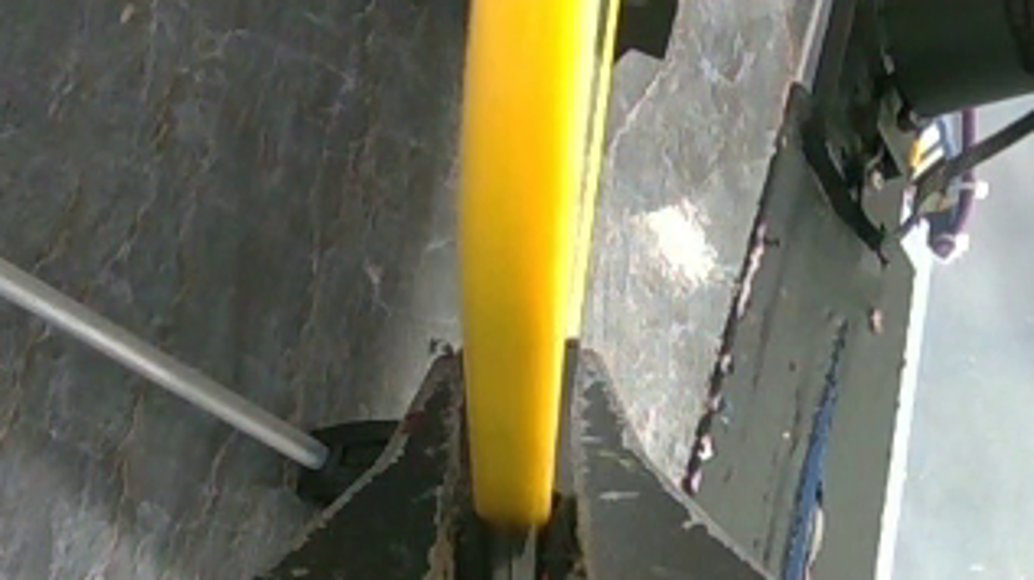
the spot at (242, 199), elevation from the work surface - 0.000 m
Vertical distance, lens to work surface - 0.177 m
